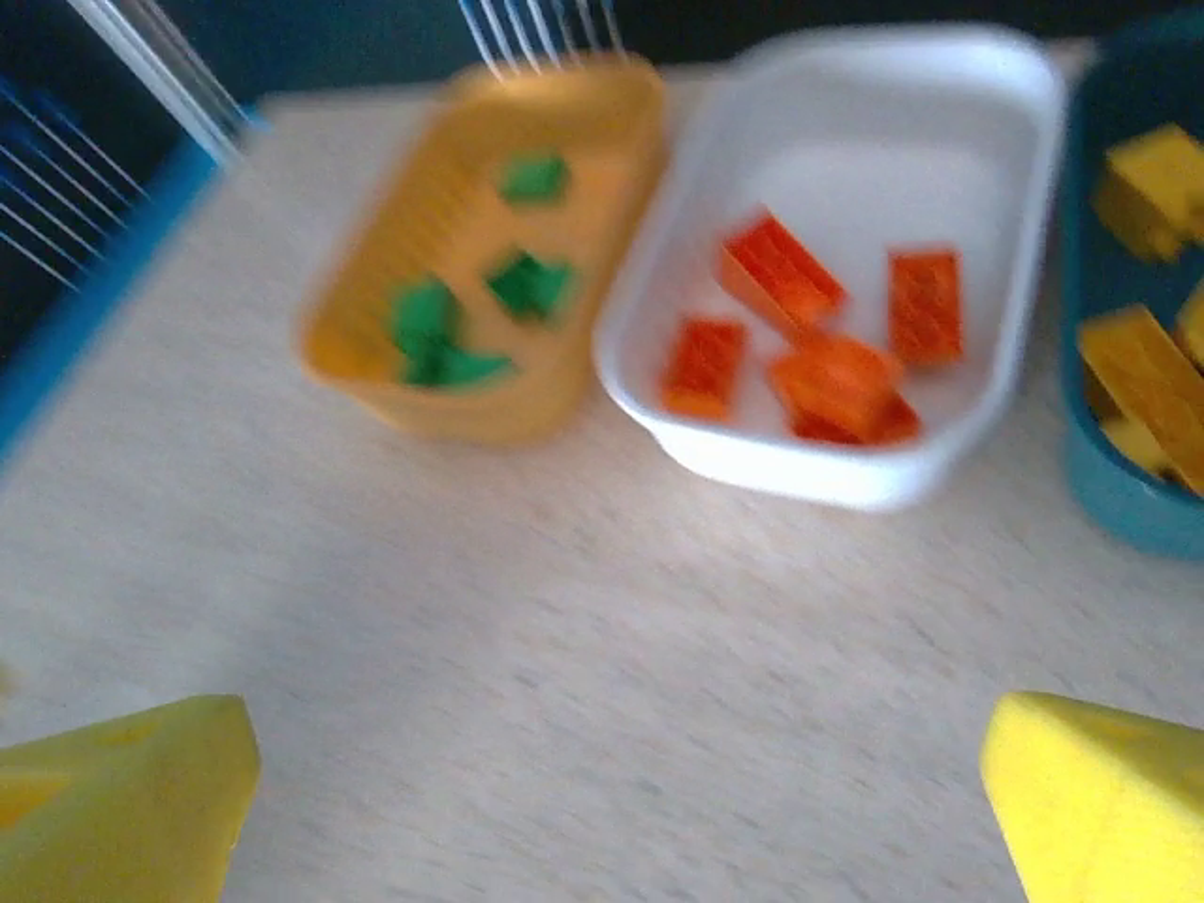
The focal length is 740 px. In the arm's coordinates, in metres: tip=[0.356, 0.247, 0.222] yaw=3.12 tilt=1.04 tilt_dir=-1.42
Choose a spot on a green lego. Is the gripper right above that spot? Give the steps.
Green lego: at (537, 179)
Where the gripper would land: (778, 853)
Gap right in the image ≈ -0.103 m
Gap up in the image ≈ 0.386 m
Image right, in the arm's axes = (cos(yaw), sin(yaw)) = (cos(3.12), sin(3.12)) = (-1.000, 0.022)
Image up, in the arm's axes = (-sin(yaw), cos(yaw)) = (-0.022, -1.000)
Move = gap right × image right + gap up × image up = -0.103 × (-1.000, 0.022) + 0.386 × (-0.022, -1.000) = (0.095, -0.388) m
Target = tip + move = (0.356, 0.247) + (0.095, -0.388) = (0.451, -0.141) m
Length of the move = √(0.095² + (-0.388)²) = 0.399 m
Lined up (within 0.02 m)? 0.399 ≥ 0.02, so no
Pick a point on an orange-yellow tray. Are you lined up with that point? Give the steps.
Orange-yellow tray: at (444, 224)
Where the gripper would land: (778, 853)
Gap right in the image ≈ -0.167 m
Gap up in the image ≈ 0.365 m
Image right, in the arm's axes = (cos(yaw), sin(yaw)) = (cos(3.12), sin(3.12)) = (-1.000, 0.022)
Image up, in the arm's axes = (-sin(yaw), cos(yaw)) = (-0.022, -1.000)
Move = gap right × image right + gap up × image up = -0.167 × (-1.000, 0.022) + 0.365 × (-0.022, -1.000) = (0.159, -0.369) m
Target = tip + move = (0.356, 0.247) + (0.159, -0.369) = (0.515, -0.122) m
Length of the move = √(0.159² + (-0.369)²) = 0.402 m
Lined up (within 0.02 m)? 0.402 ≥ 0.02, so no
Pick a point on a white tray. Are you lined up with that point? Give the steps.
White tray: at (875, 136)
Where the gripper would land: (778, 853)
Gap right in the image ≈ 0.099 m
Gap up in the image ≈ 0.342 m
Image right, in the arm's axes = (cos(yaw), sin(yaw)) = (cos(3.12), sin(3.12)) = (-1.000, 0.022)
Image up, in the arm's axes = (-sin(yaw), cos(yaw)) = (-0.022, -1.000)
Move = gap right × image right + gap up × image up = 0.099 × (-1.000, 0.022) + 0.342 × (-0.022, -1.000) = (-0.107, -0.340) m
Target = tip + move = (0.356, 0.247) + (-0.107, -0.340) = (0.249, -0.093) m
Length of the move = √((-0.107)² + (-0.340)²) = 0.356 m
Lined up (within 0.02 m)? 0.356 ≥ 0.02, so no
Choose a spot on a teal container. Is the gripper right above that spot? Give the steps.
Teal container: at (1142, 85)
Where the gripper would land: (778, 853)
Gap right in the image ≈ 0.206 m
Gap up in the image ≈ 0.299 m
Image right, in the arm's axes = (cos(yaw), sin(yaw)) = (cos(3.12), sin(3.12)) = (-1.000, 0.022)
Image up, in the arm's axes = (-sin(yaw), cos(yaw)) = (-0.022, -1.000)
Move = gap right × image right + gap up × image up = 0.206 × (-1.000, 0.022) + 0.299 × (-0.022, -1.000) = (-0.213, -0.294) m
Target = tip + move = (0.356, 0.247) + (-0.213, -0.294) = (0.143, -0.047) m
Length of the move = √((-0.213)² + (-0.294)²) = 0.363 m
Lined up (within 0.02 m)? 0.363 ≥ 0.02, so no
